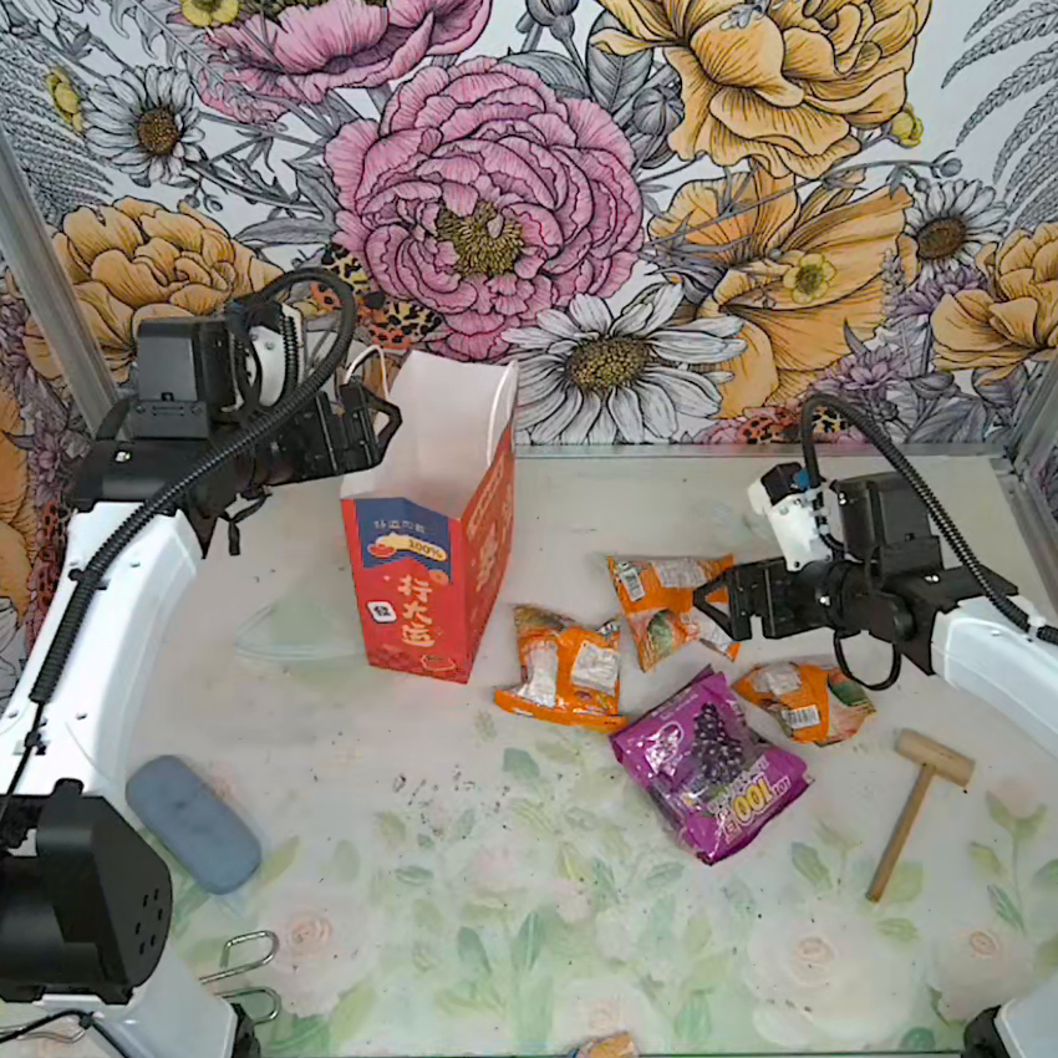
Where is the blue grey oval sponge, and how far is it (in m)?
(224, 854), 0.879 m
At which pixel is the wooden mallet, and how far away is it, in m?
(935, 758), 0.942 m
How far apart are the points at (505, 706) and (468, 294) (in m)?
0.474
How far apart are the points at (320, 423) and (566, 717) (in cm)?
40.9
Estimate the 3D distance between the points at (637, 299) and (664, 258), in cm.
6.1
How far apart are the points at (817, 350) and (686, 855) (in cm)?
63.0
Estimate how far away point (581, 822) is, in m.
0.920
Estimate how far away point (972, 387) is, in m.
1.211
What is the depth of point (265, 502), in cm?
71.9
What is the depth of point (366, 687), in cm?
101.2
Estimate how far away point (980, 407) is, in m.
1.237
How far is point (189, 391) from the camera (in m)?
0.608
